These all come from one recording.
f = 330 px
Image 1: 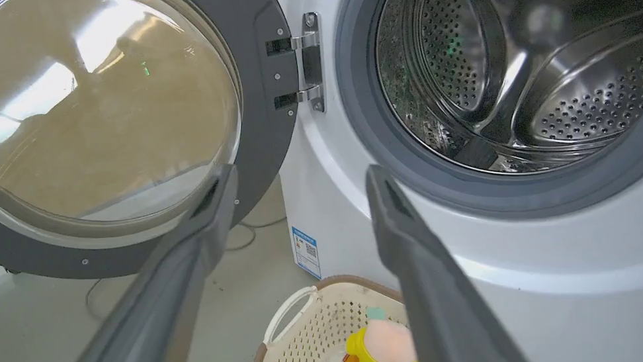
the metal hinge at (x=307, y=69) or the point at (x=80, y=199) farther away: metal hinge at (x=307, y=69)
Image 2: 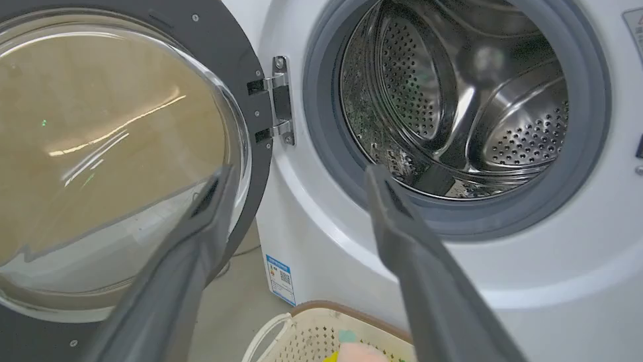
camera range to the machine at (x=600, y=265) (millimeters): 339
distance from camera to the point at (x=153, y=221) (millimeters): 421
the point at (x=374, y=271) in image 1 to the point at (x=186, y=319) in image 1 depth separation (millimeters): 486
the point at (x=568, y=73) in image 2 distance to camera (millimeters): 286
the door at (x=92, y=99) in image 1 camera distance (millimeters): 321
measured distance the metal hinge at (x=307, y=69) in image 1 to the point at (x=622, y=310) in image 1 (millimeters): 436
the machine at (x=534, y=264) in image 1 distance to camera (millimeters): 385
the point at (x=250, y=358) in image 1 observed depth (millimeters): 605
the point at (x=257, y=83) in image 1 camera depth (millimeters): 411
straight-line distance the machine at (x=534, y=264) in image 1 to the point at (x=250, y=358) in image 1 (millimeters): 488
